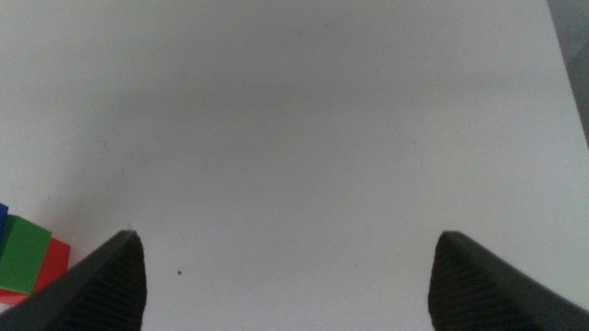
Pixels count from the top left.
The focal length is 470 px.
> Distance, please: fingertips to the green cube at column 25, row 241. [millimeters] Format: JSON
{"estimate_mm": 316}
